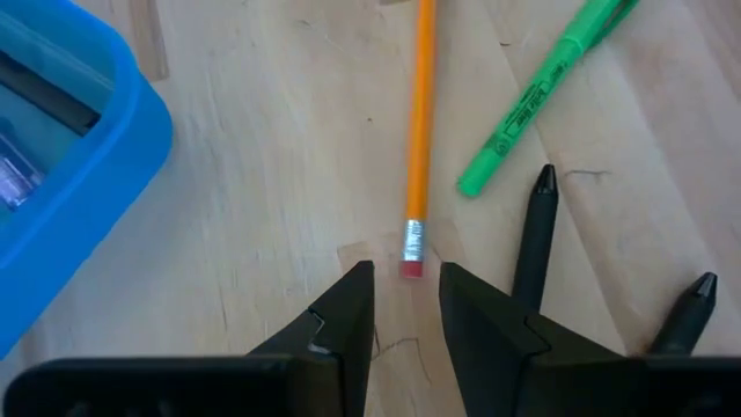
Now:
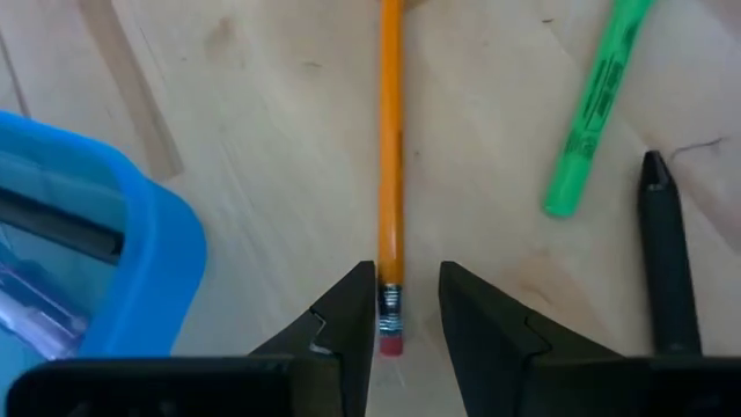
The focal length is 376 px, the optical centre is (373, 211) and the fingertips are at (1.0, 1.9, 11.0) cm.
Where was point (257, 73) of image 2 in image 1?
[252, 14]
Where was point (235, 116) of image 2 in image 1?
[224, 45]
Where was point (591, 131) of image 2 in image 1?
[507, 135]
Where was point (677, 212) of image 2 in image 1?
[553, 213]
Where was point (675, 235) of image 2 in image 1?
[547, 230]
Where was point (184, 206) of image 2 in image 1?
[163, 106]
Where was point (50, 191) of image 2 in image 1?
[36, 59]
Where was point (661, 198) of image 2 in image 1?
[545, 200]
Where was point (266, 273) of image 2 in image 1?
[218, 182]
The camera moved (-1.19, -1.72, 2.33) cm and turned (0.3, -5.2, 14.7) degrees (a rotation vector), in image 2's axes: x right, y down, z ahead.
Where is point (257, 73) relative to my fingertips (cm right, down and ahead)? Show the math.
In image 1: (252, 14)
Lens distortion: small
Corrected for the turn = (252, 14) rotated by (-0.3, 5.2, -14.7) degrees = (245, 54)
Shift in y = 54 - 73 = -19 px
Pixels from centre = 54 - 211 = -157 px
Depth = (focal length * move down - pixels from centre * move ahead) / shift = (376 * (-1.72) - (-157) * 2.33) / (-19) = (-646.72 - (-365.81)) / (-19) = -280.91 / (-19) = 14.8 cm
Right of the camera = (x - centre x) * depth / focal length = (257 - 373) * 14.8 / 376 = -4.6 cm
Down from the camera = (y - centre y) * depth / focal length = (73 - 211) * 14.8 / 376 = -5.4 cm
From the fingertips = (right, down, depth) - fingertips = (-4.6, -5.4, 14.8) - (1.0, 1.9, 11.0) = (-5.6, -7.3, 3.8) cm
Would the fingertips close on that exact spot? no
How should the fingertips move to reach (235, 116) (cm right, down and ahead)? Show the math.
In image 1: (224, 45)
Lens distortion: small
Corrected for the turn = (224, 45) rotated by (-0.3, 5.2, -14.7) degrees = (227, 90)
Shift in y = 90 - 116 = -26 px
Pixels from centre = 90 - 211 = -121 px
Depth = (focal length * move down - pixels from centre * move ahead) / shift = (376 * (-1.72) - (-121) * 2.33) / (-26) = (-646.72 - (-281.93)) / (-26) = -364.79 / (-26) = 14.0 cm
Right of the camera = (x - centre x) * depth / focal length = (235 - 373) * 14.0 / 376 = -5.1 cm
Down from the camera = (y - centre y) * depth / focal length = (116 - 211) * 14.0 / 376 = -3.5 cm
From the fingertips = (right, down, depth) - fingertips = (-5.1, -3.5, 14.0) - (1.0, 1.9, 11.0) = (-6.1, -5.4, 3.0) cm
Would the fingertips close on that exact spot? no
